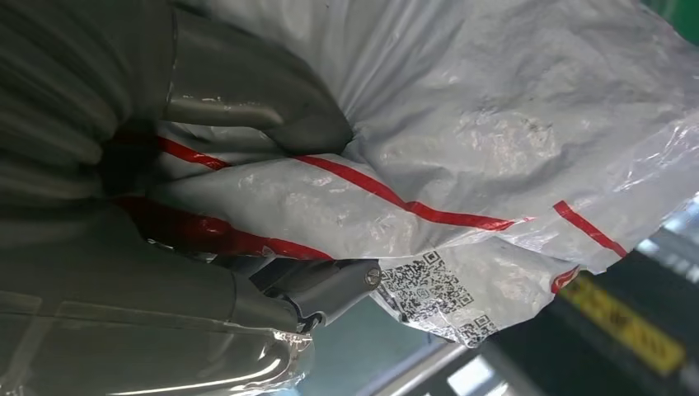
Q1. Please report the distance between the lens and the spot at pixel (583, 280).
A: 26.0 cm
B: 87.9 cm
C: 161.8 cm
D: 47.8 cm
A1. A

